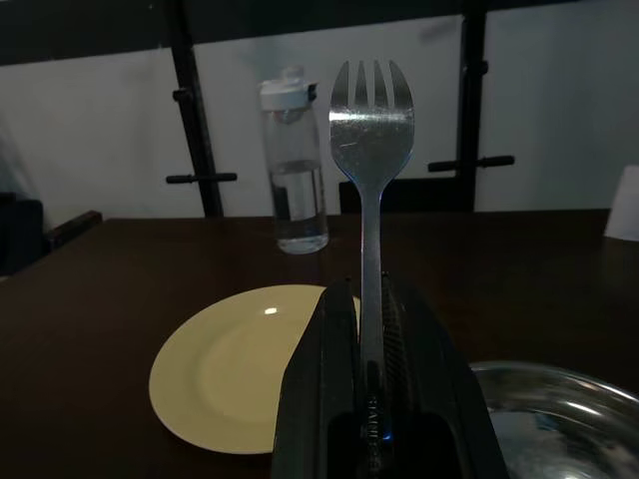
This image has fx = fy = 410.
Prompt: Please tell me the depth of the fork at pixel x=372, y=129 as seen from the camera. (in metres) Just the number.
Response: 0.122

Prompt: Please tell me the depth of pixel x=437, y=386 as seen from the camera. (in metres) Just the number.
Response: 0.068

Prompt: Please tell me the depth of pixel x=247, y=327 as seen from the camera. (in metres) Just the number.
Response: 0.402

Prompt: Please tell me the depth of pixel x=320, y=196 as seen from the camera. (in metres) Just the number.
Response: 0.529

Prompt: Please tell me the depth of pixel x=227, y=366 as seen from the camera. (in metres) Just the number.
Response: 0.356

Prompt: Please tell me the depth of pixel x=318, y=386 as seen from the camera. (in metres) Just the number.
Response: 0.069

